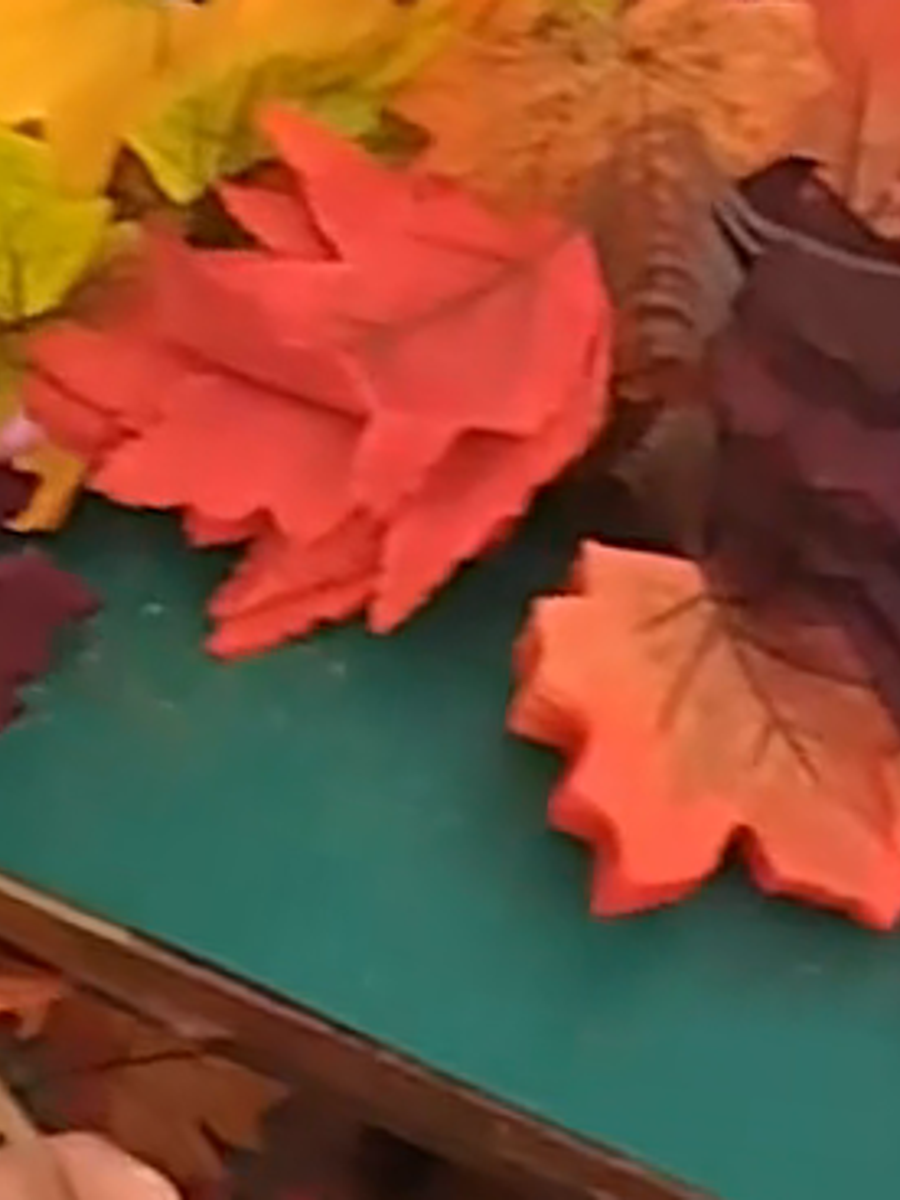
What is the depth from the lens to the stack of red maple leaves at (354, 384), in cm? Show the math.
Edge pixels: (208, 646), (598, 260)
Real size across the view ≈ 10.8 cm
Size in pixels = √((598 - 208)² + (646 - 260)²) = 549 px
Focal length ≈ 2100 px
Distance = focal length · real size / size in pixels = 2100 · 10.8 / 549 = 41.3 cm
